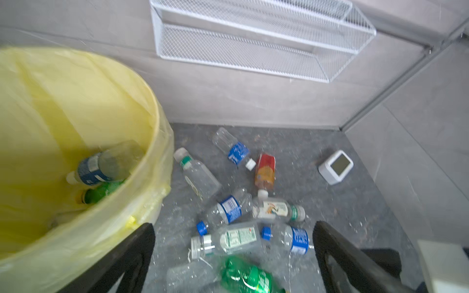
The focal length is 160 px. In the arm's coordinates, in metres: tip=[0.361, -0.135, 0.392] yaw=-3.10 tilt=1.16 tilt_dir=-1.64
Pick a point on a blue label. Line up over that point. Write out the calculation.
Blue label: at (90, 171)
Where the gripper would land: (193, 269)
Gap right in the picture ~ -0.243 m
Gap up in the picture ~ 0.150 m
Picture right, in the arm's axes = (cos(yaw), sin(yaw)) = (cos(-3.10), sin(-3.10)) = (-0.999, -0.042)
Picture up, in the arm's axes = (-sin(yaw), cos(yaw)) = (0.042, -0.999)
Move = gap right * picture right + gap up * picture up = -0.243 * (-0.999, -0.042) + 0.150 * (0.042, -0.999) = (0.249, -0.140) m
Target = tip + move = (0.361, -0.135) + (0.249, -0.140) = (0.610, -0.275) m
Distance to move = sqrt(0.249**2 + (-0.140)**2) = 0.286 m
Lined up before the move (within 0.02 m)? 0.286 >= 0.02, so no
